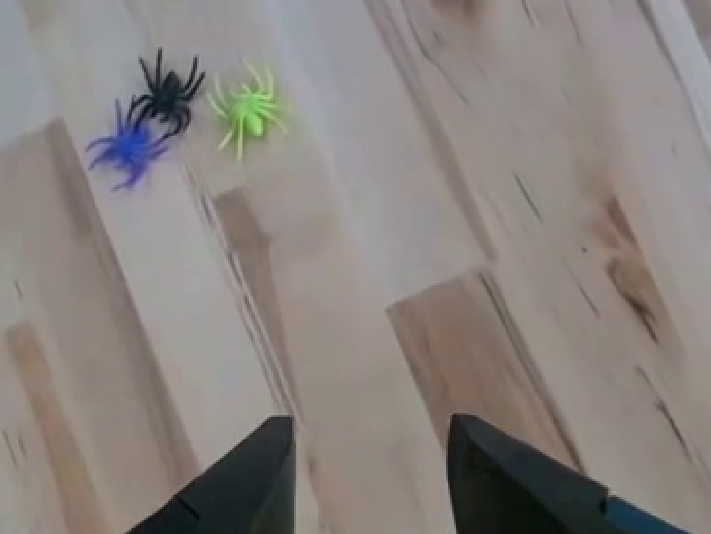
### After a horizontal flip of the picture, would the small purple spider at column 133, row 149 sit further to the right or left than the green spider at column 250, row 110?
right

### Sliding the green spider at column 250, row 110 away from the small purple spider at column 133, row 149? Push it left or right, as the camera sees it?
right

